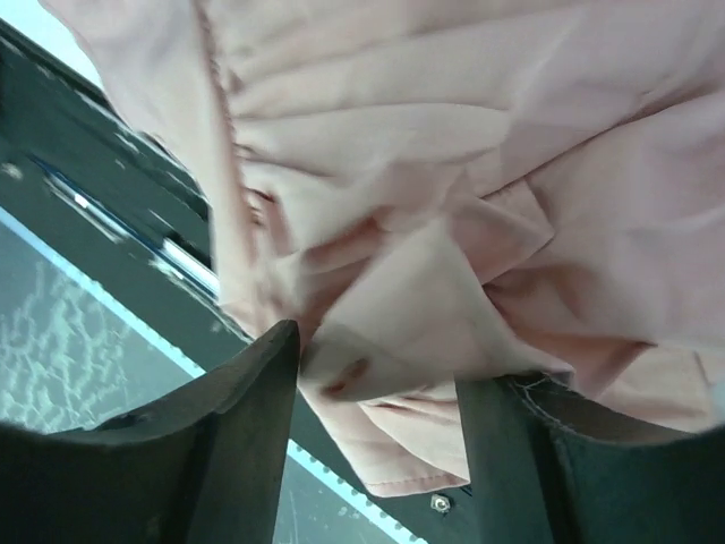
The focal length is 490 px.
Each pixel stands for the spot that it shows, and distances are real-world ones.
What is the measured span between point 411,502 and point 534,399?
225 millimetres

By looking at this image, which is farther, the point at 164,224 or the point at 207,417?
the point at 164,224

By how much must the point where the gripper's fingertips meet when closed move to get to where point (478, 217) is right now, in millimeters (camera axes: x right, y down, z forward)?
(32, -34, 0)

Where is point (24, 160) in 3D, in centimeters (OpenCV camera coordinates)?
(-22.8, -7.5, 33.6)

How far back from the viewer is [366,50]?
15.9 centimetres

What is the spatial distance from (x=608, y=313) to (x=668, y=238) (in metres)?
0.031

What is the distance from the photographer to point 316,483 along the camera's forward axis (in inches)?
12.21

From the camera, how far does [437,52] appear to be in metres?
0.152

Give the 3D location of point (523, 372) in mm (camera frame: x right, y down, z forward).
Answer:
(34, 21, 101)

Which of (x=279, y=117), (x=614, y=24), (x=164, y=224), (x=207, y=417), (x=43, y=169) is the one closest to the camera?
(x=207, y=417)

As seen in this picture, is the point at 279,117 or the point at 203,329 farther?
the point at 203,329

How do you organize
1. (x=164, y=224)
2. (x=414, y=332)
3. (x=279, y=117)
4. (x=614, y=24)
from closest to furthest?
(x=414, y=332) < (x=614, y=24) < (x=279, y=117) < (x=164, y=224)

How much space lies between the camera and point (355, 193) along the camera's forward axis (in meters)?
0.159

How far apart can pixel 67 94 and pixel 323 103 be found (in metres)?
0.227

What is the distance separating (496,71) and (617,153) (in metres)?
0.046

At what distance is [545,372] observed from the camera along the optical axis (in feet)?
0.338

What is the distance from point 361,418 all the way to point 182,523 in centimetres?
18.6

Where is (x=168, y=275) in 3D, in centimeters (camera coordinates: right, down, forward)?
(-12.2, 0.3, 31.2)

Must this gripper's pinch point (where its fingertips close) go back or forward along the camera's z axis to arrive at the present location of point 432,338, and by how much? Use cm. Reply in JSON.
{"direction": "back", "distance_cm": 3.6}

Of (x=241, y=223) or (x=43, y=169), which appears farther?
(x=43, y=169)

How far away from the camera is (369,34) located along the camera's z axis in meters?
0.162

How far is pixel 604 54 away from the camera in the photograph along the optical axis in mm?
144

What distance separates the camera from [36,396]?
41.7 centimetres

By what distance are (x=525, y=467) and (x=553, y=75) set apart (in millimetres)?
117

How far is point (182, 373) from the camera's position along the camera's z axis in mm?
333

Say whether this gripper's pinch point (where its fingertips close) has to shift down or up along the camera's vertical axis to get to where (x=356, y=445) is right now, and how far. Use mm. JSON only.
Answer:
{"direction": "down", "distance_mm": 73}

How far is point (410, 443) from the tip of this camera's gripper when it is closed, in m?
0.099
